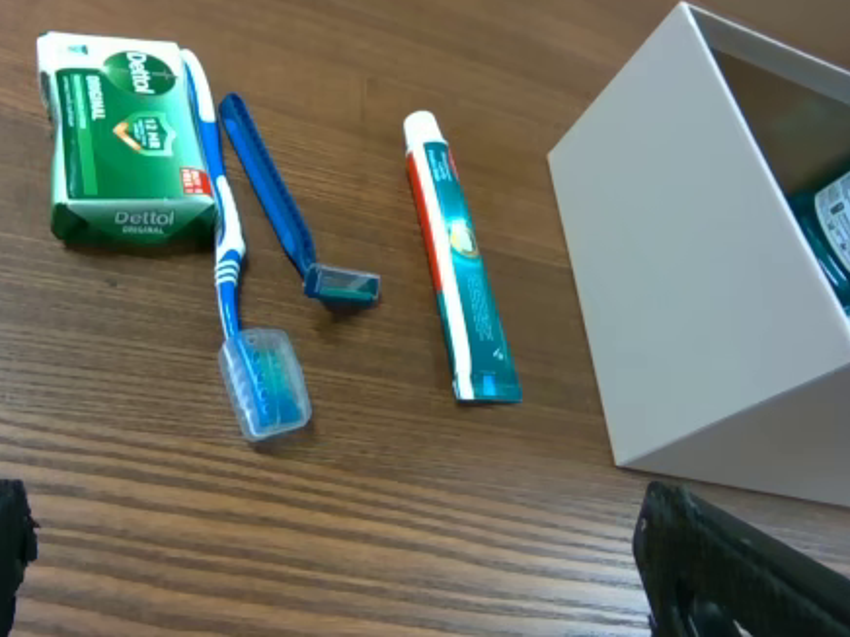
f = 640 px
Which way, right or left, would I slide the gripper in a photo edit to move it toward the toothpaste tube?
right
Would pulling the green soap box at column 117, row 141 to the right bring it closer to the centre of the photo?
yes
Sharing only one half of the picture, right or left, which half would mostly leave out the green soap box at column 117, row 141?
right
